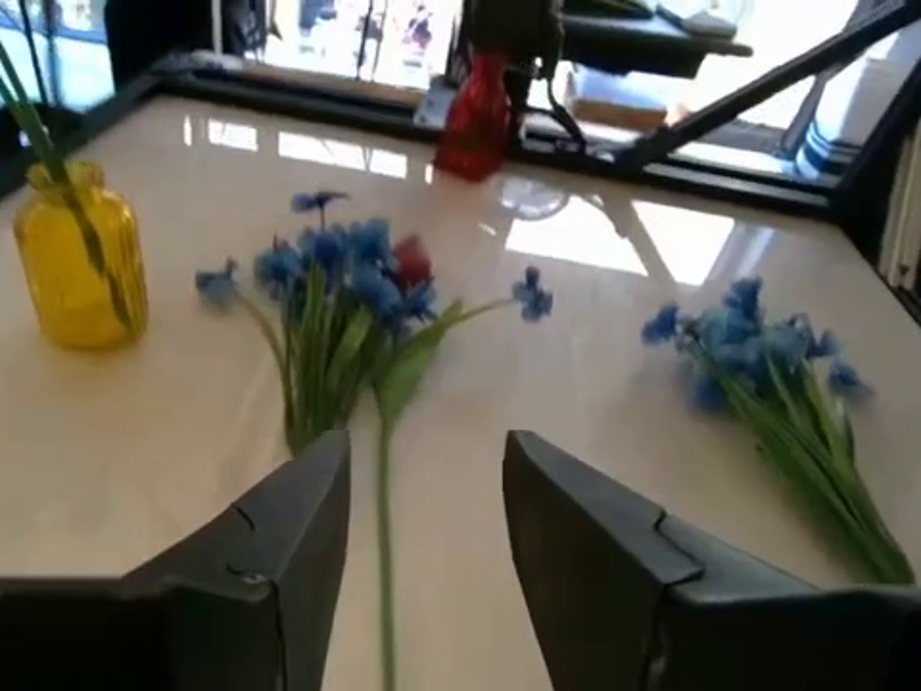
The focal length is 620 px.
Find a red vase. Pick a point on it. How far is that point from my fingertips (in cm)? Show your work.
Where the fingertips would meet: at (427, 460), depth ≈ 11.0 cm
Red vase: at (472, 137), depth ≈ 57.8 cm
Ahead = object depth − fingertip depth = 57.8 − 11.0 = 46.8 cm
Right of the fingertips ≈ 8.6 cm
Down from the fingertips ≈ -21.9 cm
Total distance = √(ahead² + right² + down²) = √(46.8² + 8.6² + (-21.9)²) = 52.4 cm
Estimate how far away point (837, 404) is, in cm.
37.0
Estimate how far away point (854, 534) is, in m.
0.297
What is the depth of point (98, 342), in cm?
35.0
